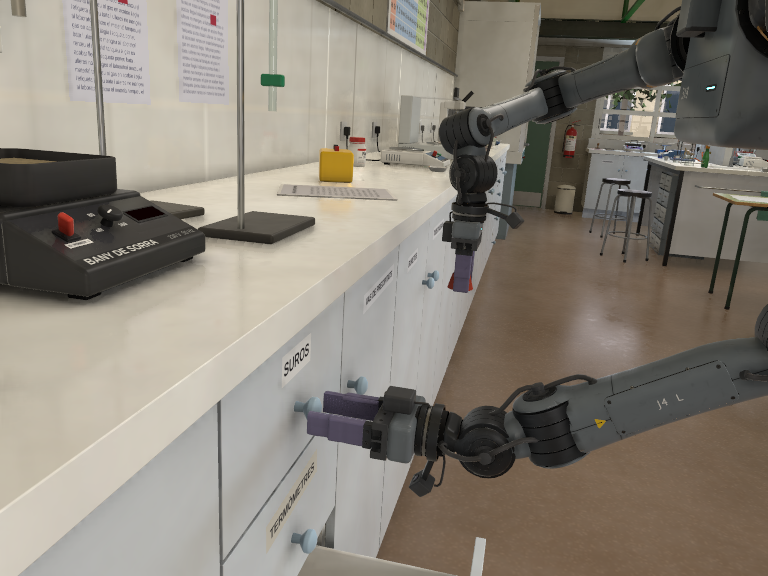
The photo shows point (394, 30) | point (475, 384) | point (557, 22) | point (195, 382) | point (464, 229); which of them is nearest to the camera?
point (195, 382)

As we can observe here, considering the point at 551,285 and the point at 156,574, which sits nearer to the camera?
the point at 156,574

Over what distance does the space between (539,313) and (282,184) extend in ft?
8.858

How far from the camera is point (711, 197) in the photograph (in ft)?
17.822

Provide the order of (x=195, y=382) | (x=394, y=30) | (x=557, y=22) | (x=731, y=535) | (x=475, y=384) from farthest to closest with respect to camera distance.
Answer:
(x=557, y=22) > (x=394, y=30) > (x=475, y=384) > (x=731, y=535) > (x=195, y=382)

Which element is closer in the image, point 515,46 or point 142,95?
point 142,95

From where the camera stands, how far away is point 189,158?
1.605 meters

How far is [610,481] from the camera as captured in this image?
7.106 ft

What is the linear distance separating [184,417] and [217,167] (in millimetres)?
1376

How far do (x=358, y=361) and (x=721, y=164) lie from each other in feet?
19.404

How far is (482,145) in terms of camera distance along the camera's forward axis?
1.121m

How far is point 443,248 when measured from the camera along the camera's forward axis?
2.104 metres

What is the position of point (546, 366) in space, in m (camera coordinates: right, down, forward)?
(0.826, 0.399, 3.157)

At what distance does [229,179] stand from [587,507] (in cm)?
151.9

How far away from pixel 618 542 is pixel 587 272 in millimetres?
3650

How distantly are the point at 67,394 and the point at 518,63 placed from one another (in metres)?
6.161

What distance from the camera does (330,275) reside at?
819mm

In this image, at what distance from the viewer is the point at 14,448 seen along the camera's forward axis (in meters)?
0.373

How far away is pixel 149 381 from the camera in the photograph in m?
0.472

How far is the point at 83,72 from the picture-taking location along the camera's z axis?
119.7cm

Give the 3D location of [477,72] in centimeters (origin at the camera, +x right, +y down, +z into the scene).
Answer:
(91.6, -211.2, 608.6)

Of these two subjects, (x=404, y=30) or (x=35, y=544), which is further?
(x=404, y=30)

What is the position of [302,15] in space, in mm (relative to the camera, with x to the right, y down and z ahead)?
(-291, -974, 2220)
